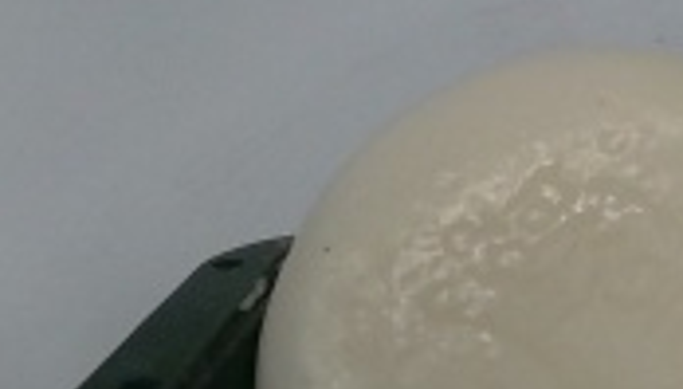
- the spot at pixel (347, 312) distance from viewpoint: 7.2 centimetres
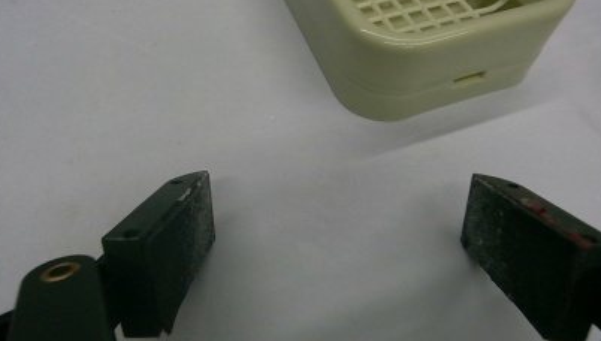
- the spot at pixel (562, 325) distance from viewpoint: 6.0 centimetres
